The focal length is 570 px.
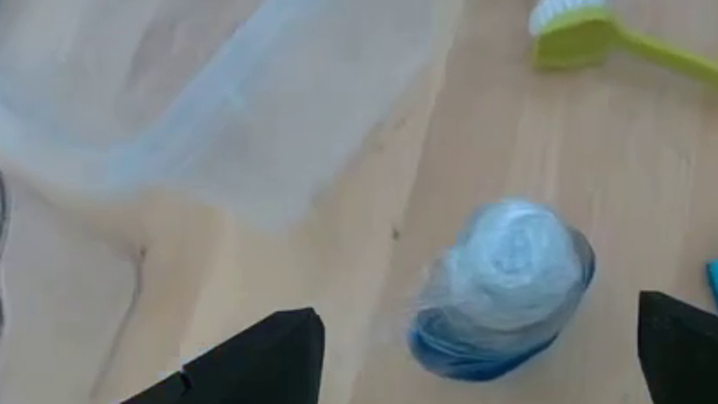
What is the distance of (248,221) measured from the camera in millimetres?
312

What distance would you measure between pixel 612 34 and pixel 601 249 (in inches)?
4.35

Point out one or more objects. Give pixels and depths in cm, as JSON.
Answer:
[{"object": "upright blue dish-soap bottle", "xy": [503, 287], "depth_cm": 11.5}]

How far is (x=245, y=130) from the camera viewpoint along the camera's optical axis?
201mm

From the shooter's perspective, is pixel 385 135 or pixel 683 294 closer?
pixel 683 294

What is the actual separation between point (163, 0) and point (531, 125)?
242 mm

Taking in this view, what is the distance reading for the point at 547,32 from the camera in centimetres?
27.7

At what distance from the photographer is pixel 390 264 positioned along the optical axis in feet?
0.946

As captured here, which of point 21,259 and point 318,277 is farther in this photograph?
point 21,259

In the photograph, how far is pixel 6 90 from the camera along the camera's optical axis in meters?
0.374

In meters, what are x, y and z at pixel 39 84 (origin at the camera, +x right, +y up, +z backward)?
(-0.194, 0.071, -0.370)

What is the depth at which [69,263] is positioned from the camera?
0.327m

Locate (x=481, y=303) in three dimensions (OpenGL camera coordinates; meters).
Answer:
(0.027, -0.022, -0.120)

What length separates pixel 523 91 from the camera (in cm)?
30.4

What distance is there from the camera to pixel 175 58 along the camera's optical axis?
0.356 meters

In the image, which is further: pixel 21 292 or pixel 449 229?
pixel 21 292

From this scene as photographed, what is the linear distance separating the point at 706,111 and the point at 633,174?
53 mm

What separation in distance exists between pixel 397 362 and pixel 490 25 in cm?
19.4
